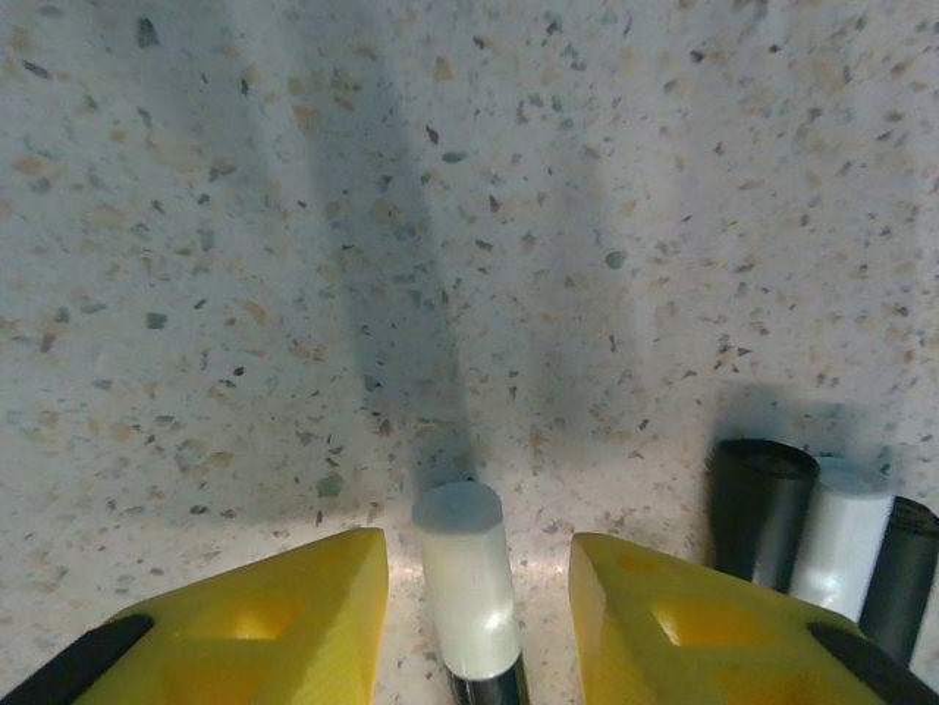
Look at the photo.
I'm curious how wide the white cap is.
1.4 cm
Give an estimate of the overall length of the white cap.
3.4 cm
